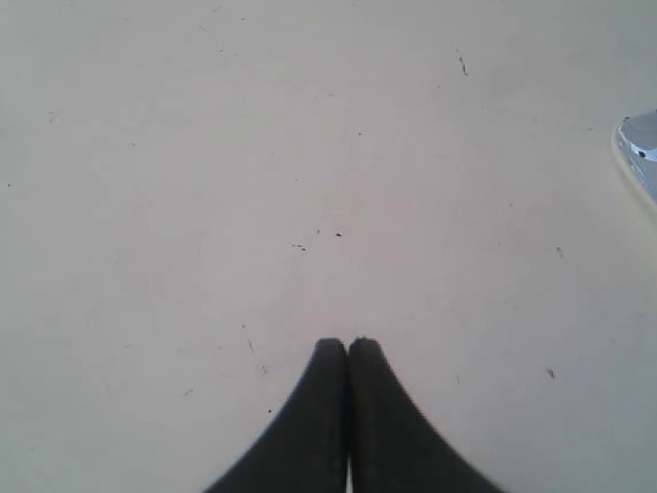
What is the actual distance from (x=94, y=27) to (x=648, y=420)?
1.756 ft

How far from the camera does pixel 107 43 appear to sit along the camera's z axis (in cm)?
50.7

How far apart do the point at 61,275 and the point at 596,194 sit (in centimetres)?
30.1

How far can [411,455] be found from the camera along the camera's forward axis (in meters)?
0.076

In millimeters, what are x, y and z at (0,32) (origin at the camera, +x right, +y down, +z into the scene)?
(-308, -201, 540)

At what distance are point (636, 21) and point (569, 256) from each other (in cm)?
28.6

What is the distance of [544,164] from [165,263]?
231 millimetres

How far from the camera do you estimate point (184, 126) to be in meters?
0.405

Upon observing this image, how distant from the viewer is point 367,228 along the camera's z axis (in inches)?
12.51

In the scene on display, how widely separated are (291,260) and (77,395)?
0.118 meters

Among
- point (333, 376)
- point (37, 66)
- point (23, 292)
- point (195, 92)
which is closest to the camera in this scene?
point (333, 376)

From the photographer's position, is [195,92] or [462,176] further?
[195,92]

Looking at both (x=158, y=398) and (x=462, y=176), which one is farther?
(x=462, y=176)

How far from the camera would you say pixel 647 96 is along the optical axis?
1.276ft

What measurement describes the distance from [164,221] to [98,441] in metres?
0.133

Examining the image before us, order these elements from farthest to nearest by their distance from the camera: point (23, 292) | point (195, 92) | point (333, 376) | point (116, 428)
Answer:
1. point (195, 92)
2. point (23, 292)
3. point (116, 428)
4. point (333, 376)

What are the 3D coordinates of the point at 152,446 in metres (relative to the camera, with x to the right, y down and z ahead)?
(-0.072, 0.082, 0.241)

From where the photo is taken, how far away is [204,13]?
536mm

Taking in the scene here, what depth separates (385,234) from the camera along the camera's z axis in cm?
31.3

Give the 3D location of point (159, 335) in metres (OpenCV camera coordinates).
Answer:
(-0.081, 0.043, 0.279)

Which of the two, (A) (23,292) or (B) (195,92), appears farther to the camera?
(B) (195,92)

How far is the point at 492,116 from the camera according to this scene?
38.6cm

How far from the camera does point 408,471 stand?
0.236ft
